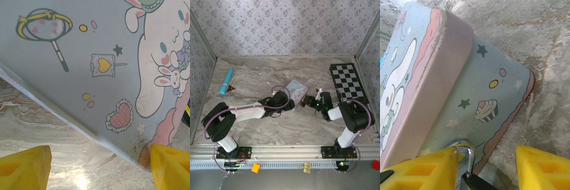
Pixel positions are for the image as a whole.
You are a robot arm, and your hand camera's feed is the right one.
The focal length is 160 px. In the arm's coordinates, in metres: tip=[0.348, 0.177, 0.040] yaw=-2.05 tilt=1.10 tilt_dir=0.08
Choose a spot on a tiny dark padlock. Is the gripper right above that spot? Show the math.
Tiny dark padlock: pixel (477, 184)
Where the gripper would land: (512, 154)
Offset right in the picture ≈ -0.011 m
Offset up in the picture ≈ -0.017 m
Picture right, in the arm's axes = (cos(yaw), sin(yaw)) = (cos(-2.05), sin(-2.05)) = (-0.461, -0.887)
Picture up, in the arm's axes = (-sin(yaw), cos(yaw)) = (0.887, -0.461)
Move = offset right · picture right + offset up · picture up = -0.011 · (-0.461, -0.887) + (-0.017) · (0.887, -0.461) = (-0.010, 0.018) m
Goal = tip + move = (0.348, 0.177) + (-0.010, 0.018) = (0.338, 0.195) m
Length of the move = √((-0.010)² + 0.018²) = 0.021 m
Lined up (within 0.02 m)? 0.021 ≥ 0.02, so no
